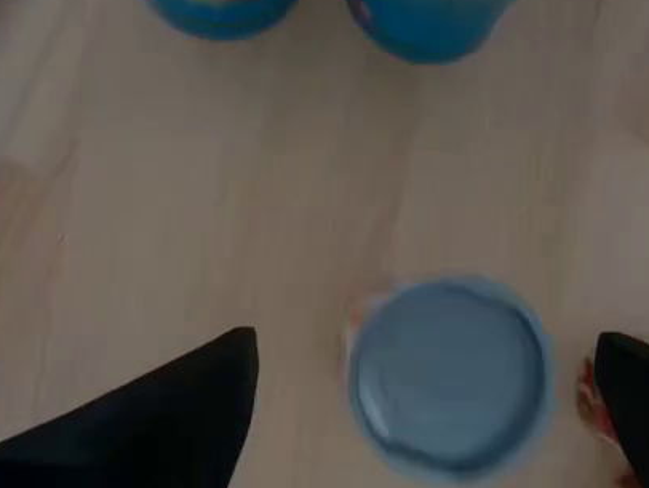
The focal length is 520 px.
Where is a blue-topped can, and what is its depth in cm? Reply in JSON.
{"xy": [451, 378], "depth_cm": 15.9}
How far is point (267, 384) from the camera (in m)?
0.24
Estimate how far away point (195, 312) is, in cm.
23.4
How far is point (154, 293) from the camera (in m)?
0.23
